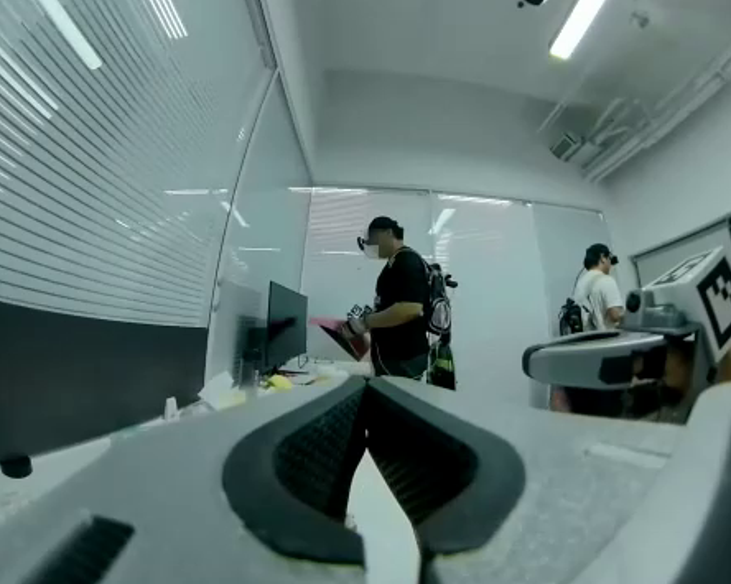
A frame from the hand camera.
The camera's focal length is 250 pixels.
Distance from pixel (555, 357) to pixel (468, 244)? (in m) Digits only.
2.40
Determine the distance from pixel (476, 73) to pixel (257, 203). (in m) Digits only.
2.91
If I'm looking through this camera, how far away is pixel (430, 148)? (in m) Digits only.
2.34
